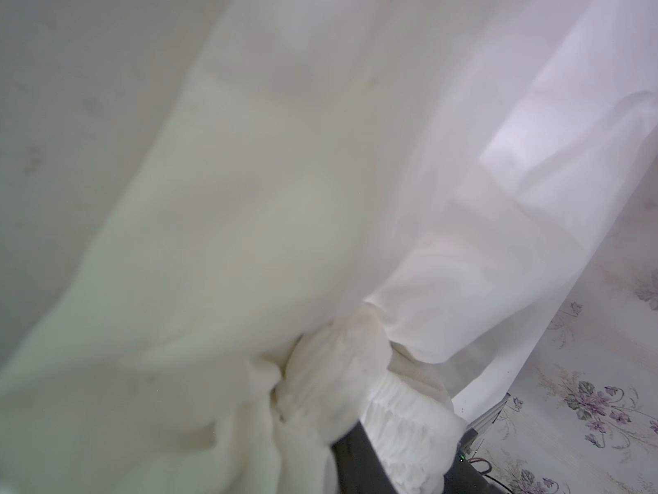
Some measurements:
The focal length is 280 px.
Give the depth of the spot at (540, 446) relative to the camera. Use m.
around 0.646 m
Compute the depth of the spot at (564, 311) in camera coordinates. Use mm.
around 636 mm
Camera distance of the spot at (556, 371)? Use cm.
around 63.8 cm
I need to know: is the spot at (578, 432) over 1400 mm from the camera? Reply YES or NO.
NO
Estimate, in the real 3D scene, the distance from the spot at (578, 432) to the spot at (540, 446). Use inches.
around 3.1 in
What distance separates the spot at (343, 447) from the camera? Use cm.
around 6.9 cm
